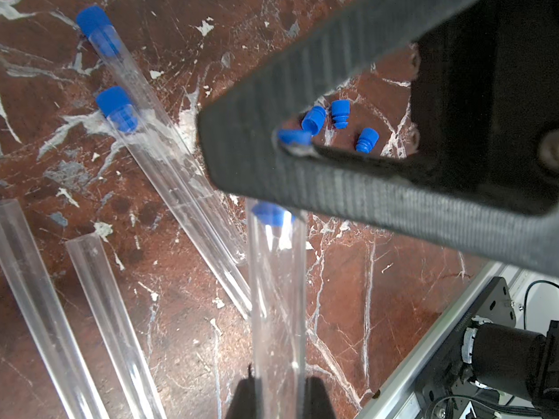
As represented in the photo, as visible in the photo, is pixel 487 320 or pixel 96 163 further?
pixel 487 320

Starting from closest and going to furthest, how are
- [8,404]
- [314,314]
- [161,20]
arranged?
[8,404] < [161,20] < [314,314]

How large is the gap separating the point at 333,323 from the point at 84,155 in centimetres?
20.8

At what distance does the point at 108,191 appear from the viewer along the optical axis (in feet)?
0.57

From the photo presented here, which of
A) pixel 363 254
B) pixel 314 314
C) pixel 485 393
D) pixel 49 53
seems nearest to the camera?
pixel 49 53

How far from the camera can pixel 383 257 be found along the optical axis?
0.29 metres

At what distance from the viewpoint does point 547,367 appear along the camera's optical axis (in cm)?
25.6

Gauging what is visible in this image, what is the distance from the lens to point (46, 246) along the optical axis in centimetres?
15.7

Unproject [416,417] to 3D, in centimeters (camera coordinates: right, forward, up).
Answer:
(13.6, 29.1, -19.4)

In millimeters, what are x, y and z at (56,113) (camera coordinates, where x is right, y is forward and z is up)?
(-119, 165, 48)

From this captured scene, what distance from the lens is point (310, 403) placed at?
7.8cm

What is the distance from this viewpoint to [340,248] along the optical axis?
0.26 meters

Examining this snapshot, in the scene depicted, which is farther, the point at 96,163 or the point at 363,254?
the point at 363,254

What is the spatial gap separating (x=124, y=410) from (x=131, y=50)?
0.20 meters

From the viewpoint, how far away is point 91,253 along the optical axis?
16.6cm

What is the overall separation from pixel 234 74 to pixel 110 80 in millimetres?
80

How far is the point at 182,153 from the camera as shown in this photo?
196mm

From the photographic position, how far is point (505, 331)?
1.000ft

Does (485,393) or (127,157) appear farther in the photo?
(485,393)

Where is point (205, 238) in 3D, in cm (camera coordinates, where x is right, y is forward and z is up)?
(-4.8, 19.8, -1.8)

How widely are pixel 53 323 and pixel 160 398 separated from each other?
72mm

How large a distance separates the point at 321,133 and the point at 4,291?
22.5cm

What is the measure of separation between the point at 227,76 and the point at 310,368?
215mm
